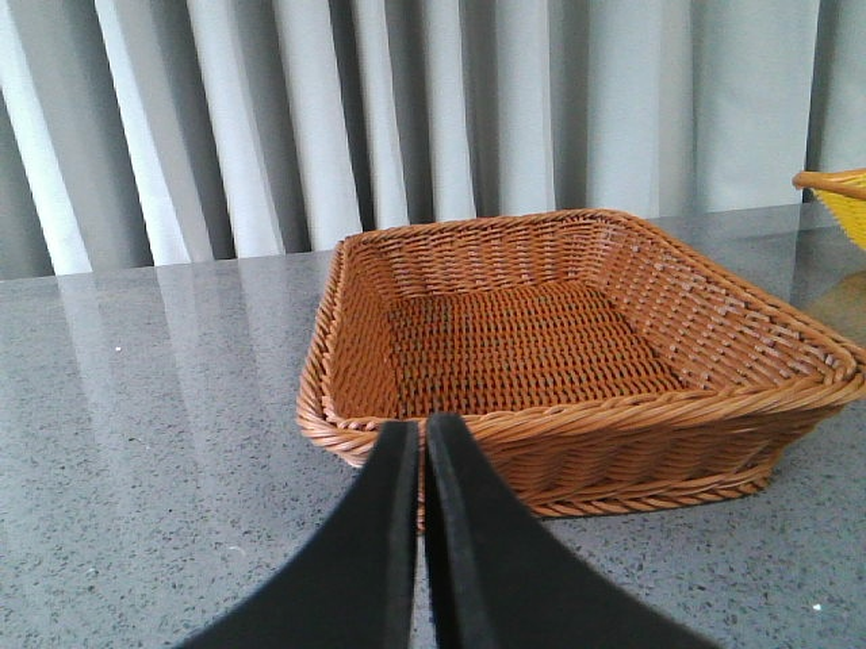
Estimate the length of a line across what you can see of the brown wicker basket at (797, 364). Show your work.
Real size ≈ 26.5 cm
Edges: (323, 295), (814, 425)
Size in the image = √((814 − 323)² + (425 − 295)²) = 508 px
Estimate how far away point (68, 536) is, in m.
0.314
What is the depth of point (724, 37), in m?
0.717
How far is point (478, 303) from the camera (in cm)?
52.8
